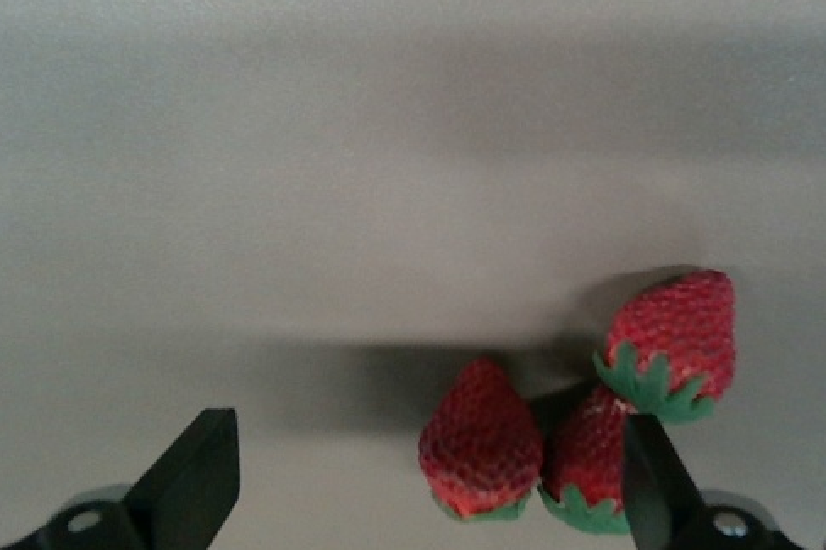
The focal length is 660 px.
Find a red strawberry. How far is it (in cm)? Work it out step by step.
Position in the image: (481, 444)
Edge pixels: (446, 512), (517, 396)
Size in the image = sqrt((517 - 446)**2 + (512 - 396)**2) = 136 px
True size ~ 3.3 cm
Distance from the camera = focal length * true size / size in the image = 660 * 3.3 / 136 = 16.0 cm
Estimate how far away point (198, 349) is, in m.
0.186
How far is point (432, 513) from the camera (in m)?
0.198
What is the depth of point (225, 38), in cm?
16.2
